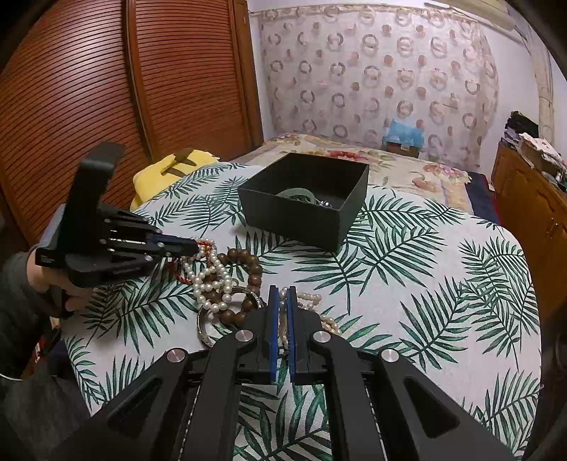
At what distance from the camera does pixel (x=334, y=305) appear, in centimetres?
18.4 centimetres

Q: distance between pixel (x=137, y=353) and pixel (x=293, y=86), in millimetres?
2317 millimetres

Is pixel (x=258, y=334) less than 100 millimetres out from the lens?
yes

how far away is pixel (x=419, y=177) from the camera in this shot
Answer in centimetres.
94.8 centimetres

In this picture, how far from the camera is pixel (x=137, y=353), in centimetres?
15.5 centimetres

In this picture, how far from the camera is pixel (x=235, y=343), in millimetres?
74 millimetres

